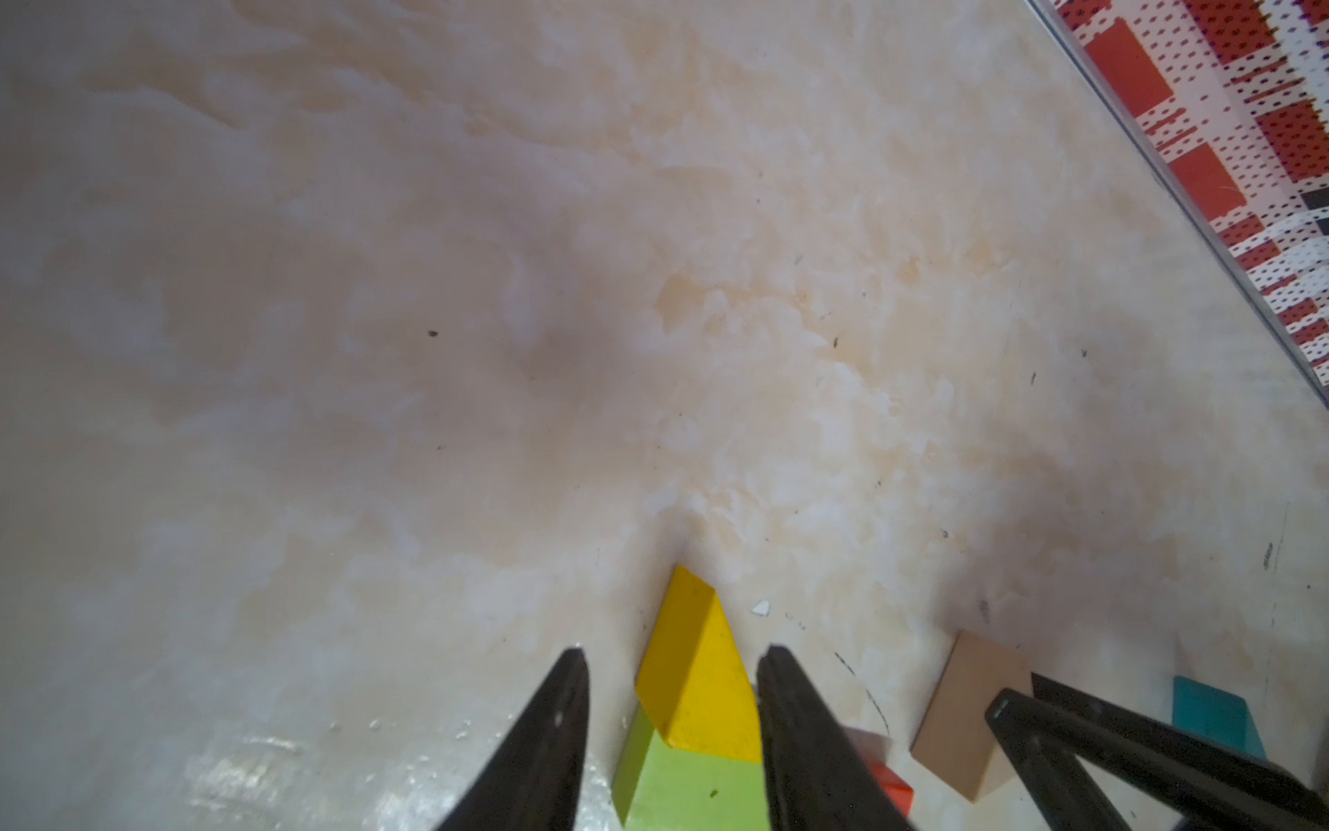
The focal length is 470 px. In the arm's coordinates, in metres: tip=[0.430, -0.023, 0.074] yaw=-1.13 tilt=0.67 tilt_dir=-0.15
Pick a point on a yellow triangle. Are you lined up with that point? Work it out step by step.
Yellow triangle: pixel (698, 676)
Going straight down, the gripper lands at: (595, 592)
Offset right in the picture ≈ 0.023 m
Offset up in the picture ≈ -0.017 m
Picture right, in the arm's axes = (cos(yaw), sin(yaw)) = (cos(-1.13), sin(-1.13)) = (0.427, -0.904)
Picture up, in the arm's axes = (-sin(yaw), cos(yaw)) = (0.904, 0.427)
Move = offset right × picture right + offset up × picture up = 0.023 × (0.427, -0.904) + (-0.017) × (0.904, 0.427) = (-0.006, -0.028) m
Goal = tip + move = (0.430, -0.023) + (-0.006, -0.028) = (0.424, -0.051) m
Length of the move = √((-0.006)² + (-0.028)²) = 0.029 m
Lined up (within 0.02 m)? 0.029 ≥ 0.02, so no
